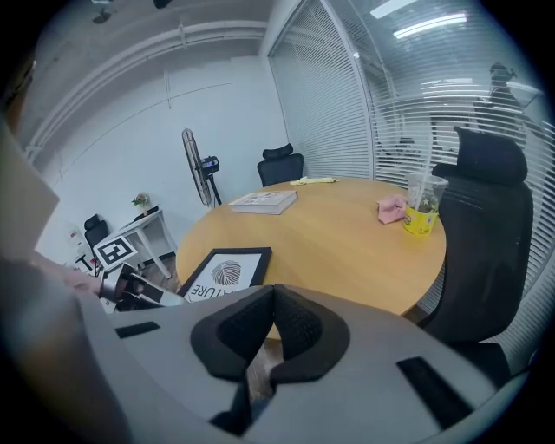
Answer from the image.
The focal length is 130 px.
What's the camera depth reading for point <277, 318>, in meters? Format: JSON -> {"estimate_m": 0.09}
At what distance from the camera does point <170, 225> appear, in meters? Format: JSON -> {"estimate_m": 1.58}
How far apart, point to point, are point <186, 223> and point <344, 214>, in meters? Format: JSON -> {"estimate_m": 1.96}
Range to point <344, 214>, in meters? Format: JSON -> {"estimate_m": 0.36}
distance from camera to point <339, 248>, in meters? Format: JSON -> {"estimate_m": 0.24}
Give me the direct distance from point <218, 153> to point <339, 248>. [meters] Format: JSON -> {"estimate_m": 1.73}
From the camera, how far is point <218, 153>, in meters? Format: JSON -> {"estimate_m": 1.47}
